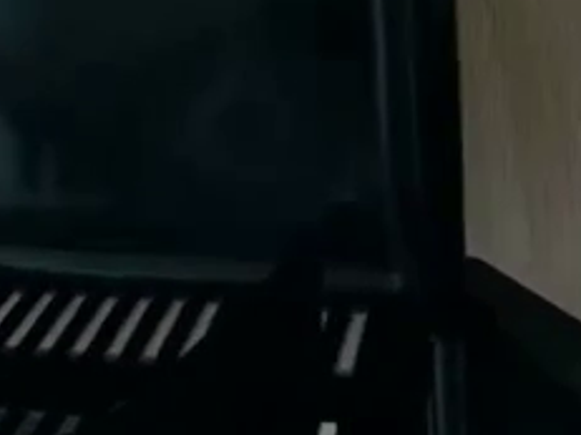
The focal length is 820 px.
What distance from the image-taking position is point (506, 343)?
0.274 feet

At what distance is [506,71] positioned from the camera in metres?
0.123

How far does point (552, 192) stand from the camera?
0.426 ft

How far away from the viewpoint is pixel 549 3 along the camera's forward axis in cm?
11.7

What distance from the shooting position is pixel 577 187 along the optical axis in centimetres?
12.8

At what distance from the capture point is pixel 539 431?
76mm

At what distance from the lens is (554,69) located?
121 millimetres
